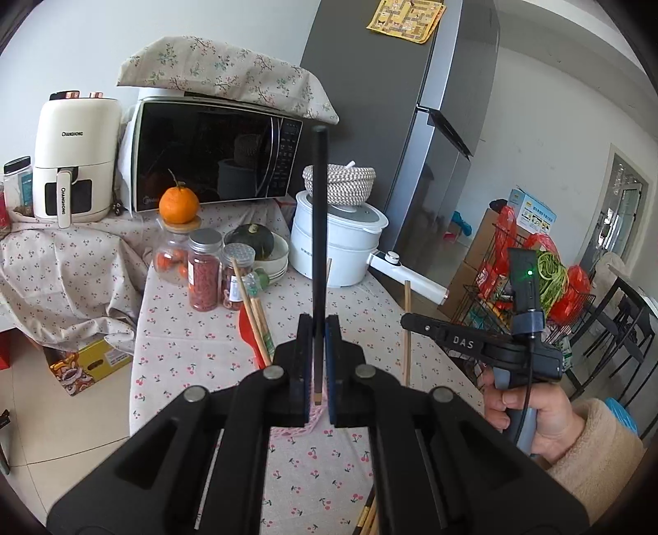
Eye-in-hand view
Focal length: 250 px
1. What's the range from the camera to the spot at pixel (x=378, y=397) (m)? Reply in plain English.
Looking through the camera, the spot at pixel (x=378, y=397) is about 0.067 m away.
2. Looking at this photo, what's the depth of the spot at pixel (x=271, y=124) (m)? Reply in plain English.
From the lens, the spot at pixel (x=271, y=124) is about 0.581 m away.
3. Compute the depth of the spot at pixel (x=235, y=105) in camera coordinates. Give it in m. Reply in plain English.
From the viewpoint of this photo, the spot at pixel (x=235, y=105) is 0.491 m away.
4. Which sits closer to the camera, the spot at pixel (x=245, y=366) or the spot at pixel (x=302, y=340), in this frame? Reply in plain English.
The spot at pixel (x=245, y=366) and the spot at pixel (x=302, y=340) differ in depth, and the closer of them is the spot at pixel (x=302, y=340).
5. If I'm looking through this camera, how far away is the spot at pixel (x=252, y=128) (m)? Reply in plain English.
The camera is separated from the spot at pixel (x=252, y=128) by 0.552 m.
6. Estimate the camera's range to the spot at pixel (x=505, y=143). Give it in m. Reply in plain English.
Looking through the camera, the spot at pixel (x=505, y=143) is about 1.999 m away.
